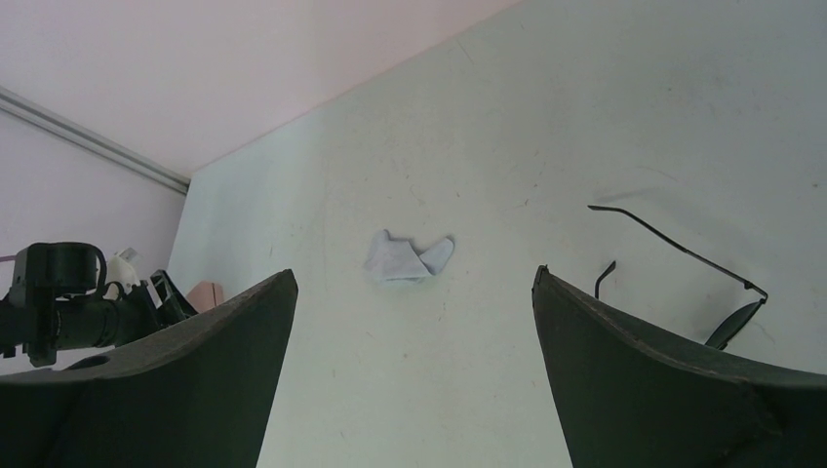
Query: Is the fingertip distance to the grey-blue cloth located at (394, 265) shorter than 28 centimeters? True or false?
Result: False
